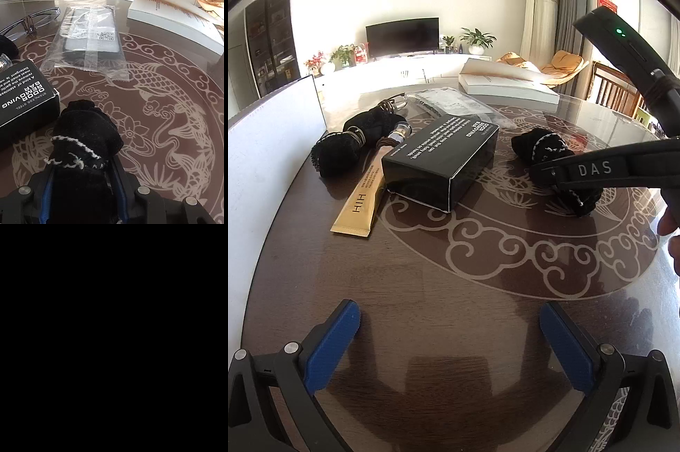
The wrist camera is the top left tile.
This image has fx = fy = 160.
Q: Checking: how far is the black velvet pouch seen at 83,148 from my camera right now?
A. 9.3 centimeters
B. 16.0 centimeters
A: A. 9.3 centimeters
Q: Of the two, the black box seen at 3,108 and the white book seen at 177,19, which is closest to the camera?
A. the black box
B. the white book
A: A. the black box
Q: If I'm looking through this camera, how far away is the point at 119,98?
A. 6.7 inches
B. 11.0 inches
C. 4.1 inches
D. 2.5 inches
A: A. 6.7 inches
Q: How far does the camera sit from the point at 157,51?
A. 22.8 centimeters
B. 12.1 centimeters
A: A. 22.8 centimeters
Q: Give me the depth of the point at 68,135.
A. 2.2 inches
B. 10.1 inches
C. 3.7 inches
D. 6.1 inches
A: C. 3.7 inches
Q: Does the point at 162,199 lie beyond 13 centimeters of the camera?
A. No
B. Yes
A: A. No
